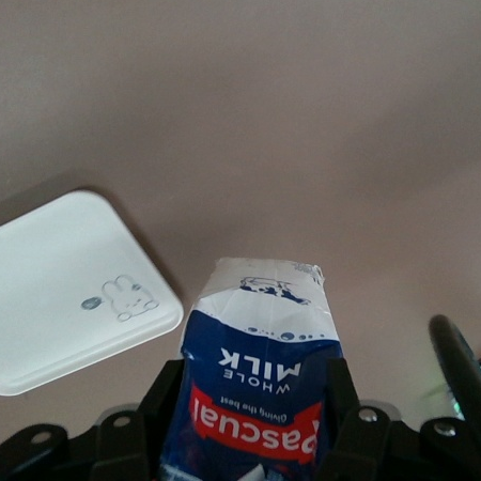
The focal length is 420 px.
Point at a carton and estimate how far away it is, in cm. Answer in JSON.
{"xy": [259, 379], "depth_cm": 12.8}
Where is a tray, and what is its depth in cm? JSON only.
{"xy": [34, 310], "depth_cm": 51.8}
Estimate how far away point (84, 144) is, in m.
0.432
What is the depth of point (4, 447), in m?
0.102
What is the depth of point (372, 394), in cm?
66.4
